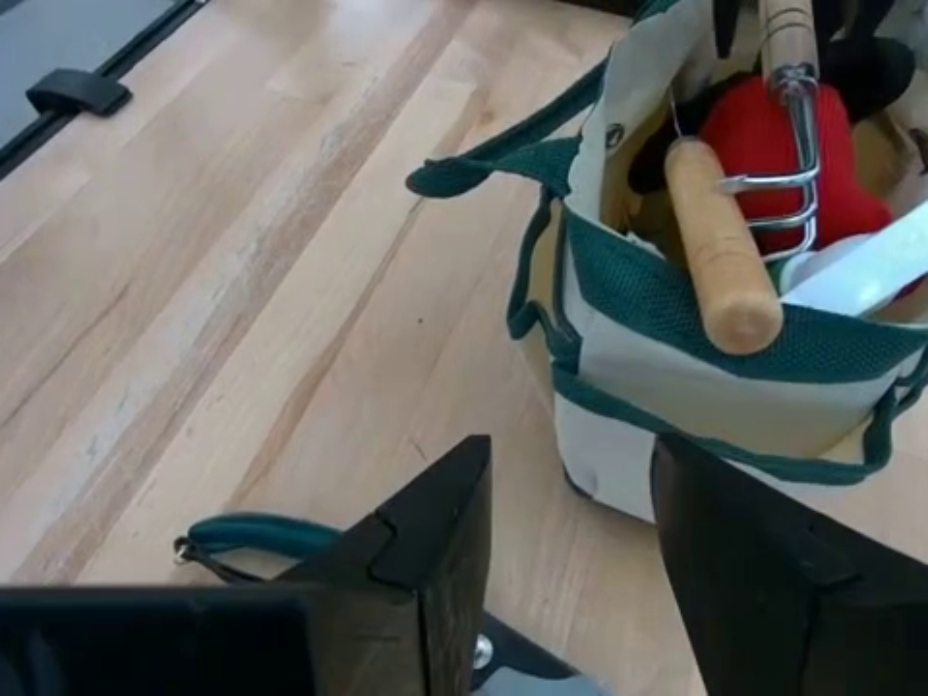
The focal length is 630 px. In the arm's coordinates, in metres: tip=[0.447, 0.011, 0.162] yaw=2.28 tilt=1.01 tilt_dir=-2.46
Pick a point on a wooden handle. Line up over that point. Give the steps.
Wooden handle: pixel (739, 302)
Where the gripper would land: (519, 650)
Error right in the picture ≈ 0.038 m
Error up in the picture ≈ 0.036 m
Picture right, in the arm's axes = (cos(yaw), sin(yaw)) = (cos(2.28), sin(2.28)) = (-0.651, 0.759)
Picture up, in the arm's axes = (-sin(yaw), cos(yaw)) = (-0.759, -0.651)
Move = error right × picture right + error up × picture up = 0.038 × (-0.651, 0.759) + 0.036 × (-0.759, -0.651) = (-0.052, 0.005) m
Goal = tip + move = (0.447, 0.011) + (-0.052, 0.005) = (0.395, 0.016) m
Distance to move = √((-0.052)² + 0.005²) = 0.052 m
Lined up before moving (within 0.02 m)? 0.052 ≥ 0.02, so no
